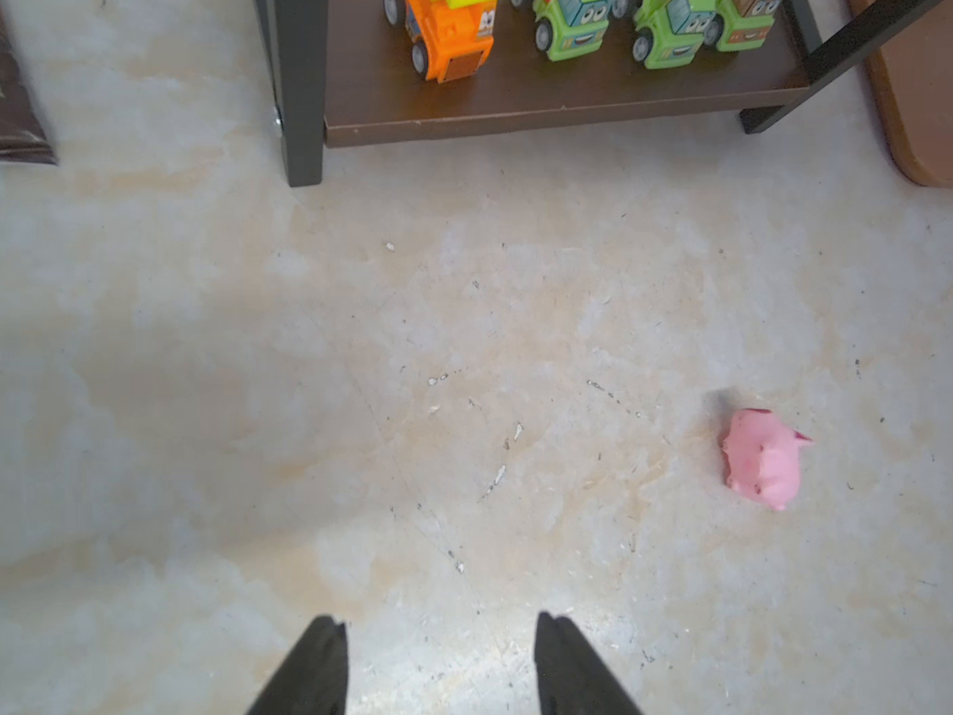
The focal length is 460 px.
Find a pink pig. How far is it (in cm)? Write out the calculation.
Position in the image: (760, 446)
Edges: (747, 497), (779, 420)
Size in pixels = sqrt((779 - 747)^2 + (497 - 420)^2) = 83 px
Real size ≈ 3.9 cm
Distance = focal length * real size / size in pixels = 460 * 3.9 / 83 = 21.6 cm
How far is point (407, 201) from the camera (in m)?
0.223
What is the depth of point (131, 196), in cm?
19.0
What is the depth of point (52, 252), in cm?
17.9
